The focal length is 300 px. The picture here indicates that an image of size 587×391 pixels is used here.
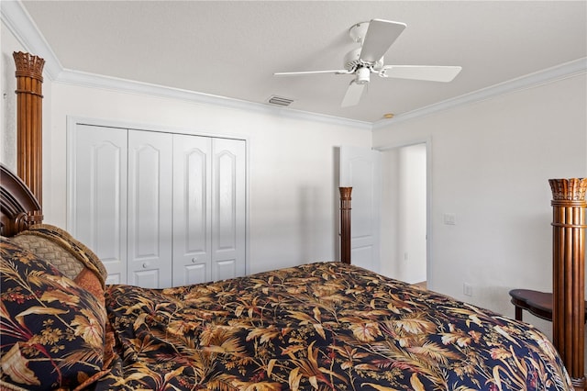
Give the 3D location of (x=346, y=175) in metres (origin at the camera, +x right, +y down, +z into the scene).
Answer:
(0.67, -0.25, 3.78)

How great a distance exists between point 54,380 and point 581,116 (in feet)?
11.3

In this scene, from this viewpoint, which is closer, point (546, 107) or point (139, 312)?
point (139, 312)

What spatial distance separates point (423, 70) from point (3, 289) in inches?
82.1

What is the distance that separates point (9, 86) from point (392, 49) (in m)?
2.37

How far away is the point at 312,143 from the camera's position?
3.78 metres

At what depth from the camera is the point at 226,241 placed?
10.6ft

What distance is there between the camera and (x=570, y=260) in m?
1.34

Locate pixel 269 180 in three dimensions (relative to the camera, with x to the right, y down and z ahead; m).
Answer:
(-0.28, -0.18, 3.47)

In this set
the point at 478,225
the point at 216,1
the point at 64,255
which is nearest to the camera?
the point at 64,255

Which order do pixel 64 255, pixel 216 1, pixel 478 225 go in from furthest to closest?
pixel 478 225
pixel 216 1
pixel 64 255

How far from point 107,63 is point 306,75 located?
5.20 feet

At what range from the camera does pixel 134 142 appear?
109 inches

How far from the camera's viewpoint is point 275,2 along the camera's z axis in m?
1.60

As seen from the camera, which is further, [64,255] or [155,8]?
[155,8]

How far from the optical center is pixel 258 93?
300 centimetres

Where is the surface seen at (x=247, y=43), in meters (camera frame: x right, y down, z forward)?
(-0.32, -1.04, 2.03)

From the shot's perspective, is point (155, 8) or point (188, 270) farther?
point (188, 270)

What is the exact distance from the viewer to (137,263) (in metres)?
2.79

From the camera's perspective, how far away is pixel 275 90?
2.92m

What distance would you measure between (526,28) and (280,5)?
1531mm

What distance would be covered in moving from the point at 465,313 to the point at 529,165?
2.01 meters

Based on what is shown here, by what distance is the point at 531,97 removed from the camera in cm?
263
